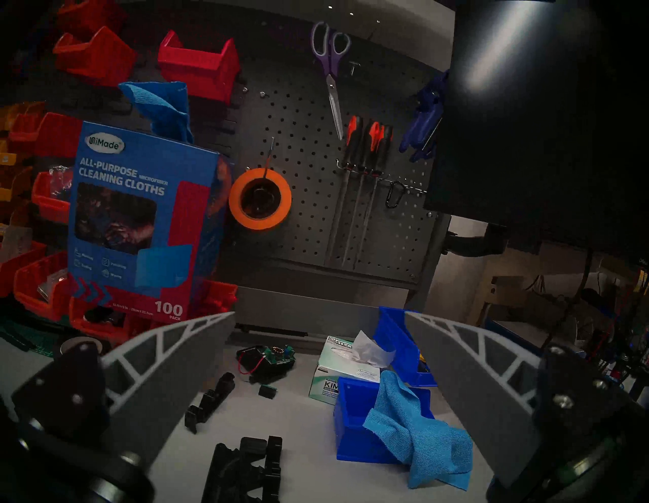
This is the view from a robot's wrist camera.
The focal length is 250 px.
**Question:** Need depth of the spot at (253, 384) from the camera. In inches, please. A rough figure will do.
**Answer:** About 17in.

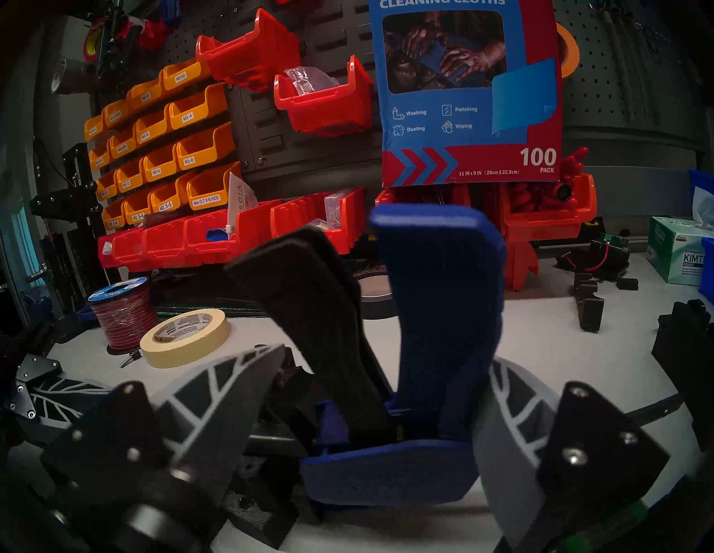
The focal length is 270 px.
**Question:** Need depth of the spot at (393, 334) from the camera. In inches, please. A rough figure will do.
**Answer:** About 12in.

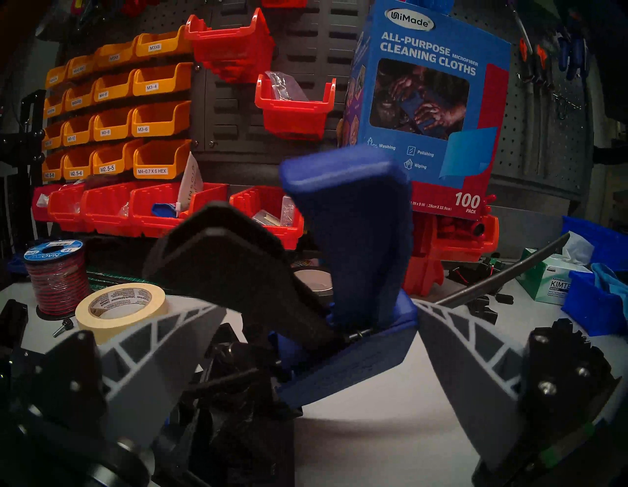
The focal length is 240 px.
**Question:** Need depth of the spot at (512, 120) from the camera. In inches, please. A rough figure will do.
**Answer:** About 17in.

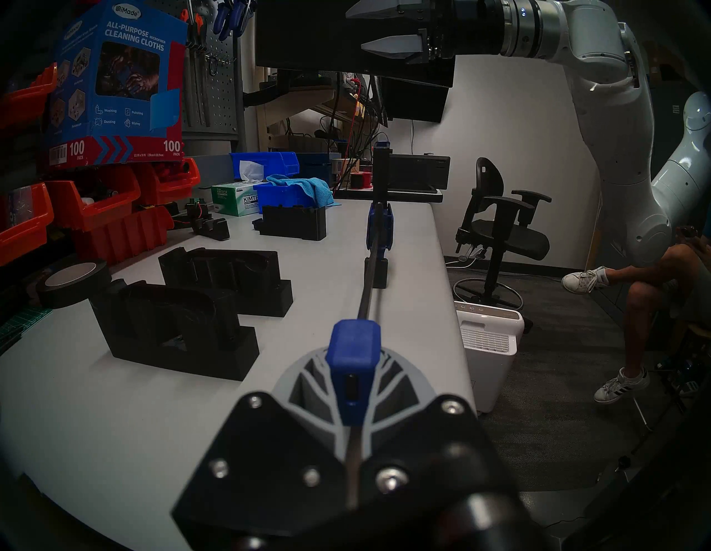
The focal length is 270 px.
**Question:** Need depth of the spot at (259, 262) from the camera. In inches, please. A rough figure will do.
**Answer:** About 10in.

